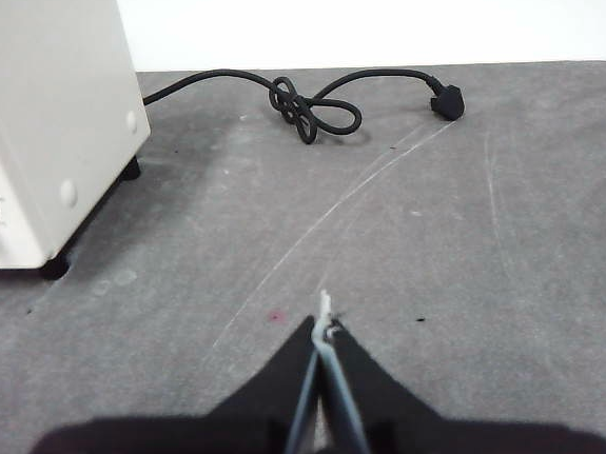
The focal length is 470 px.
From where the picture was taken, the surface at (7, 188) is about 0.27m away.
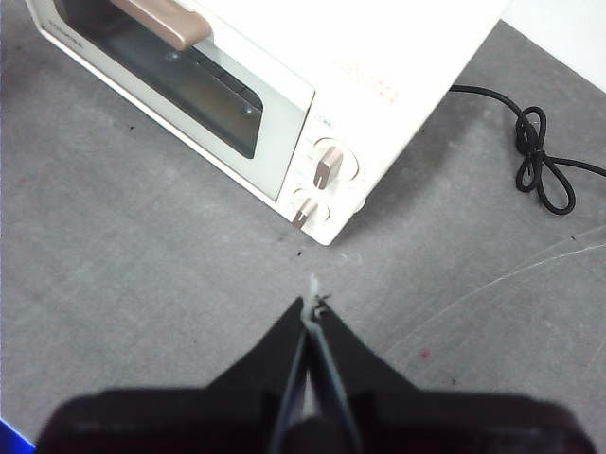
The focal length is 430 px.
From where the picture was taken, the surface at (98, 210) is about 0.40m away.
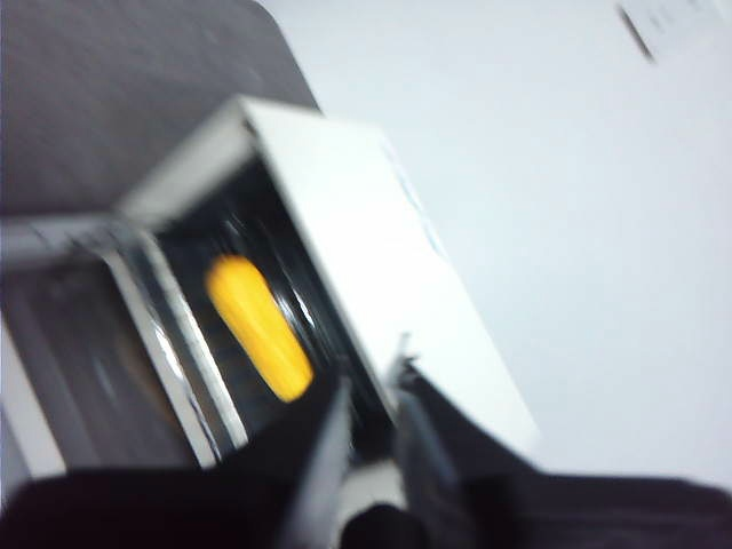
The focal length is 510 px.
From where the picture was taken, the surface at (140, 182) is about 0.51m away.
